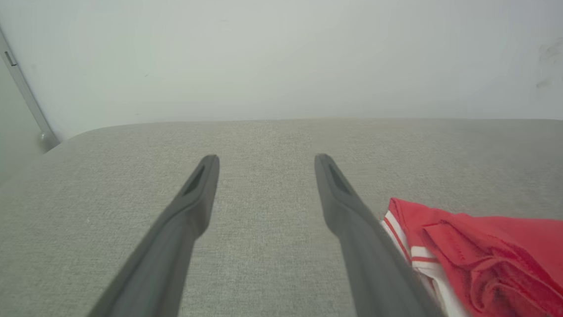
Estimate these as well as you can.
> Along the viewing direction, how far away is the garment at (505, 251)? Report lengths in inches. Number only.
6.5
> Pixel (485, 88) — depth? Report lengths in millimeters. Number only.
648
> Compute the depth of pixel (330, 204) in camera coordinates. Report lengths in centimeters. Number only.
8.3
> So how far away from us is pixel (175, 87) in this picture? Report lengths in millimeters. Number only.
643
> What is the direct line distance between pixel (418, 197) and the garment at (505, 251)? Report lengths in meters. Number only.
0.115
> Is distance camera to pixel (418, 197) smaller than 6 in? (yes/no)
No.
